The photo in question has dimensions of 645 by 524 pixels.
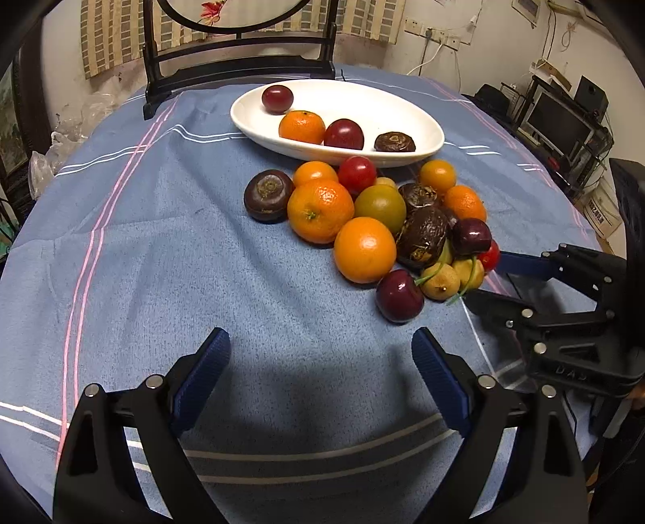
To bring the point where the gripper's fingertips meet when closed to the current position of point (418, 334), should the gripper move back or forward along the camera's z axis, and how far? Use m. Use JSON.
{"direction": "back", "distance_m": 0.027}

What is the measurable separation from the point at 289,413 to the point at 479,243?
14.7 cm

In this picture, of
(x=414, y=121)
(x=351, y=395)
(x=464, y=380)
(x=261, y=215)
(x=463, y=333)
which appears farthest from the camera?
(x=414, y=121)

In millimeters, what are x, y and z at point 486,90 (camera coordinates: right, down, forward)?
(866, -905, 831)

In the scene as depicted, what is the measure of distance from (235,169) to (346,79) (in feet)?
1.401

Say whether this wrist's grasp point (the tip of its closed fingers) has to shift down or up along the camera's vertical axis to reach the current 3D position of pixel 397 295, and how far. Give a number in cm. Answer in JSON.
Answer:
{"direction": "up", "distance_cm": 1.8}

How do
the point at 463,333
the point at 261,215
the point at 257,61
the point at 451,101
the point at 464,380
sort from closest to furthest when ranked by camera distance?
the point at 464,380 → the point at 463,333 → the point at 261,215 → the point at 257,61 → the point at 451,101

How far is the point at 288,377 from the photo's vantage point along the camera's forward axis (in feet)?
0.385

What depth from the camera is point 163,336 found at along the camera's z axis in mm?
119

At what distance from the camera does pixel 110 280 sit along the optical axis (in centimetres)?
13.3

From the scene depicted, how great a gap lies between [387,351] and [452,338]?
46 mm

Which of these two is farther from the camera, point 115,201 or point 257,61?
point 257,61

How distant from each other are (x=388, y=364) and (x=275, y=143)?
184 mm

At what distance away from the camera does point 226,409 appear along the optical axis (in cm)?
10.3

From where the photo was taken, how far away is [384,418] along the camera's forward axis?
10.9cm

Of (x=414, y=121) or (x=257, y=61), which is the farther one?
(x=257, y=61)

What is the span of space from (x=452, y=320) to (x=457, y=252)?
4.5 cm

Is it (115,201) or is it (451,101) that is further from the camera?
(451,101)

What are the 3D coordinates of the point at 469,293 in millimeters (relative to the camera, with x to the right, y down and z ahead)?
(99, 19, 144)

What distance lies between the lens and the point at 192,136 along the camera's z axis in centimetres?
23.7

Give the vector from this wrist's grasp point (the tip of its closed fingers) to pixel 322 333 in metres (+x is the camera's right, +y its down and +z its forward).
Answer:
(0.001, 0.003, 0.003)

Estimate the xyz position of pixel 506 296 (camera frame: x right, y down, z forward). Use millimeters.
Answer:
(116, 20, 122)

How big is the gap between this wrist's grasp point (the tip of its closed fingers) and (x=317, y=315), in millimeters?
11

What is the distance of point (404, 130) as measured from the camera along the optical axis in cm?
28.5

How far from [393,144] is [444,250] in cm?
12.5

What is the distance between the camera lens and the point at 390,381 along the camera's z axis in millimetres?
120

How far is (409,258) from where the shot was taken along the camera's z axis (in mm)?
147
